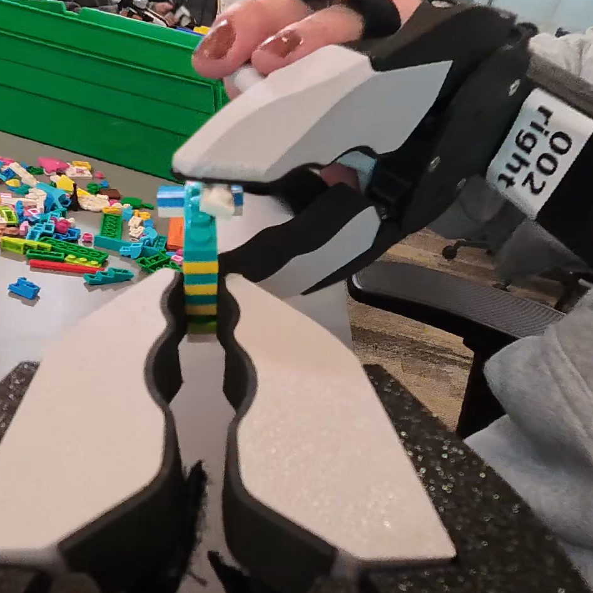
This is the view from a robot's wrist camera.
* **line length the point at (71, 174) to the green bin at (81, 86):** 10.3cm
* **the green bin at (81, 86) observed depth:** 48.6cm
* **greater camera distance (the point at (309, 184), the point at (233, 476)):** the point at (309, 184)
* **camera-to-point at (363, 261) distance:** 21.6cm
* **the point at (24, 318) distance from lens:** 25.3cm
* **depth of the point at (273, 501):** 6.9cm
